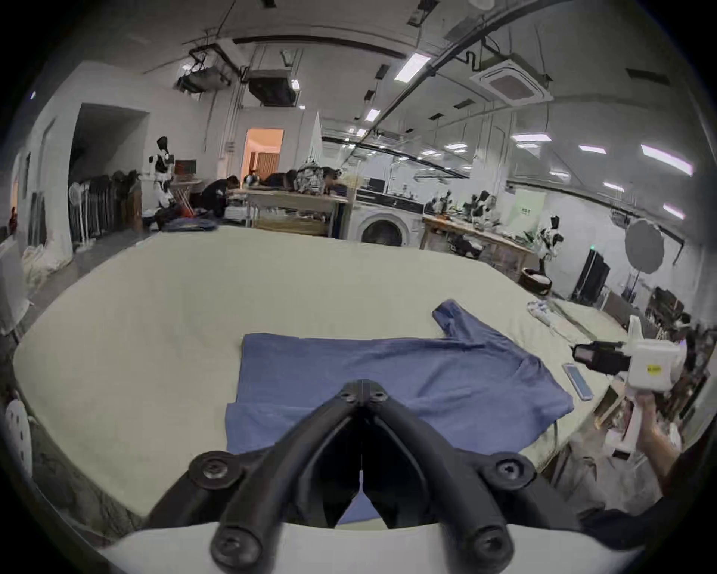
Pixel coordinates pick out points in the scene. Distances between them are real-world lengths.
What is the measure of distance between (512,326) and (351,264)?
2.061ft

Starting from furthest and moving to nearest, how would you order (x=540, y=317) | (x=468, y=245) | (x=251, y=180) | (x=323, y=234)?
(x=468, y=245)
(x=251, y=180)
(x=323, y=234)
(x=540, y=317)

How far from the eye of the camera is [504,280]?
1106mm

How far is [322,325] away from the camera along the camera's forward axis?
0.44 m

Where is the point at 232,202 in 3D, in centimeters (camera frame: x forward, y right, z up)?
(317.3, -226.8, 152.2)

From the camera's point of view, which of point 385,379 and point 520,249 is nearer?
point 385,379

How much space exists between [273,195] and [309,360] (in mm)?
1518

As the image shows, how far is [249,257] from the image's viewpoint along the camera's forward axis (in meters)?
0.67

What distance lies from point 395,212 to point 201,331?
5.114 ft

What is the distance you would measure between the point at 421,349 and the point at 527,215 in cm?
571.9

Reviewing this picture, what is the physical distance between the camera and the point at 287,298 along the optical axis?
0.50 m

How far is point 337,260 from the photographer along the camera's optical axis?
2.659 feet

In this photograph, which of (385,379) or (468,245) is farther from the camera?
(468,245)

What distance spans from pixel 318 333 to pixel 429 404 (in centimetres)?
25.0

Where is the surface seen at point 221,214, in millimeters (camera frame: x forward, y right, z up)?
(3227, -2526, 1349)

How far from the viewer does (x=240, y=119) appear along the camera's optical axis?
4246 mm

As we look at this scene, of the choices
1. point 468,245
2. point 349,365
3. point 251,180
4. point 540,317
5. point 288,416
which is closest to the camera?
point 288,416

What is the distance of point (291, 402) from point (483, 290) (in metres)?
0.89

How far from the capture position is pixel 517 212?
170.39 inches

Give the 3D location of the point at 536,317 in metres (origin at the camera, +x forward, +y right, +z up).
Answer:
(0.708, 0.772, -0.127)

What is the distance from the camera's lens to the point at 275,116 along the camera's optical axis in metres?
4.49

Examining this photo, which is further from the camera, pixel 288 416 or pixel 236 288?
pixel 236 288

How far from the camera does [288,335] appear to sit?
39.3cm
